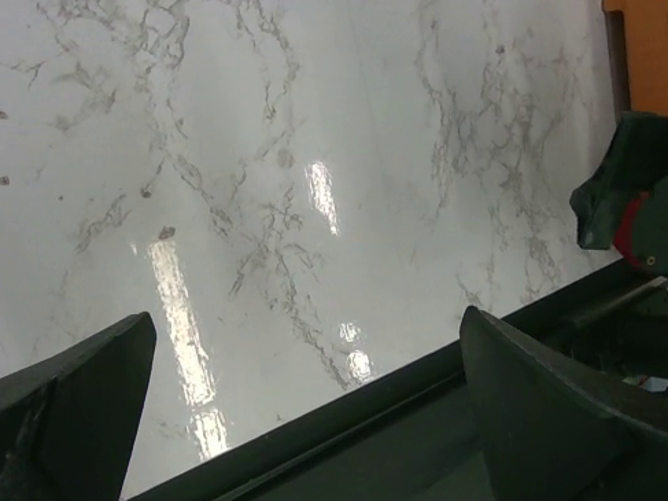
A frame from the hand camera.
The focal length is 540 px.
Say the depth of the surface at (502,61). 19 inches
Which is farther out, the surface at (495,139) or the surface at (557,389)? the surface at (495,139)
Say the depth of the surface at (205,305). 13 inches
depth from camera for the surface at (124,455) 5 inches
